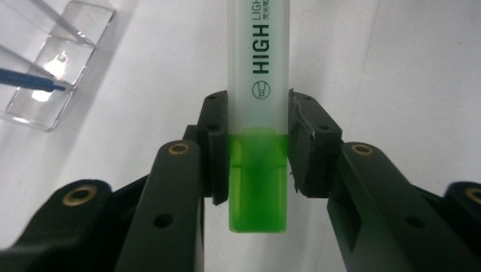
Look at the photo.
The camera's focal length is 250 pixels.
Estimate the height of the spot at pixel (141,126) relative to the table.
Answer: approximately 0 cm
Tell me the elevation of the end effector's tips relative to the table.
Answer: approximately 7 cm
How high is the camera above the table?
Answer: approximately 17 cm
